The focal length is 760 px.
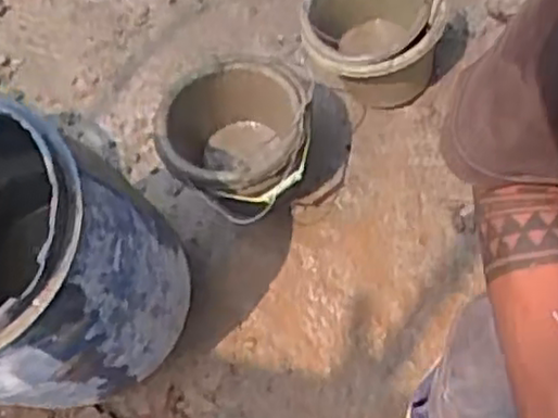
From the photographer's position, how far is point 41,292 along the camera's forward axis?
2.964 ft

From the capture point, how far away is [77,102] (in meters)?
1.70

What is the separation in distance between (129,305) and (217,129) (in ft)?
1.67

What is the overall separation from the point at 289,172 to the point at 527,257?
3.026ft

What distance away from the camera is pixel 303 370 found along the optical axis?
56.13 inches

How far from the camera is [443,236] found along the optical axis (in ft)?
4.96

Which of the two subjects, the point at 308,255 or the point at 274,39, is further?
the point at 274,39

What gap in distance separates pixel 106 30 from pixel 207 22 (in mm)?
235

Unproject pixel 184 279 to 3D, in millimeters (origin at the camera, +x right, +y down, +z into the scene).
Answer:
(-159, 118, 1294)

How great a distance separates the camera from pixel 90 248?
3.121ft

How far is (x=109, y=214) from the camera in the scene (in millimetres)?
1009

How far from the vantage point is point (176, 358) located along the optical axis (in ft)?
4.73

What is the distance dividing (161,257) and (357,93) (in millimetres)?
590

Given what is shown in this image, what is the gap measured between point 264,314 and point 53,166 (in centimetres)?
64.3

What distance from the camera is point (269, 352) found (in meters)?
1.43

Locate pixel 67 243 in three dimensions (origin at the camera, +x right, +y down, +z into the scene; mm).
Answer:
(-250, 41, 921)

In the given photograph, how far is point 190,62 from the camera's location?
1.74 metres

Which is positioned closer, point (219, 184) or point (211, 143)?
point (219, 184)

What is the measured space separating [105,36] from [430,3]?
77.2cm

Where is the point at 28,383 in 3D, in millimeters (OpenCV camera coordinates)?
(-324, 226, 1015)

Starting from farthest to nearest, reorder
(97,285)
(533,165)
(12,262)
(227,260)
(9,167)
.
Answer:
(227,260), (12,262), (9,167), (97,285), (533,165)

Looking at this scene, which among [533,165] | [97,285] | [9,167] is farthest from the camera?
[9,167]
